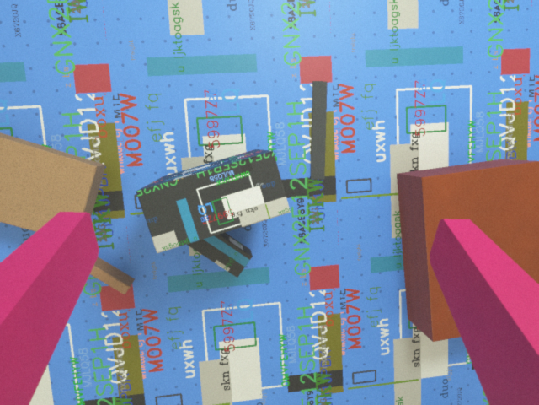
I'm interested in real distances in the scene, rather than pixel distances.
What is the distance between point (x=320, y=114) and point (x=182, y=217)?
19.1 centimetres.
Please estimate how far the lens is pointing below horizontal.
80°.
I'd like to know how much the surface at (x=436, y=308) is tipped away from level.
0°.
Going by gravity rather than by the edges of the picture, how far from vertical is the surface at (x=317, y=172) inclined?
90°.
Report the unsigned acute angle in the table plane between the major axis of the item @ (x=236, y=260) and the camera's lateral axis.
36°.
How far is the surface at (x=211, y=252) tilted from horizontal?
0°.
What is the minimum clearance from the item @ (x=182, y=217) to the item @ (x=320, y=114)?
4.3 centimetres.
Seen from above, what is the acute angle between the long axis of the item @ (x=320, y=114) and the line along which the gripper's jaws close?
90°.
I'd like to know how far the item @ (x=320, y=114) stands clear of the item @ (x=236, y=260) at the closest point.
9.0 centimetres.
